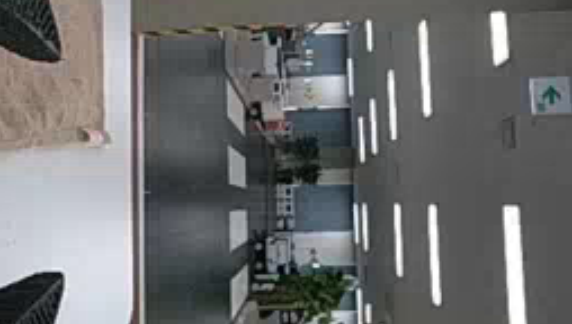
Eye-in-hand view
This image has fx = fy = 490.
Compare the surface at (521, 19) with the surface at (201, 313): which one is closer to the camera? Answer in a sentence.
That's the surface at (521, 19).
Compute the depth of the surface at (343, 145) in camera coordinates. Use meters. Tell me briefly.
Depth: 9.75 m.
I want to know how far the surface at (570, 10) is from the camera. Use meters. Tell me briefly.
3.11 m or so.
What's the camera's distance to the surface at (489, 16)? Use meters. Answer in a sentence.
Its depth is about 4.46 m.
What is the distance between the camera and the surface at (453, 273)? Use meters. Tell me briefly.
Looks like 5.66 m.
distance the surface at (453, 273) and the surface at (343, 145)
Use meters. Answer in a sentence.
I'd say 4.46 m.
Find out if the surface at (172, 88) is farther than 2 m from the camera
yes
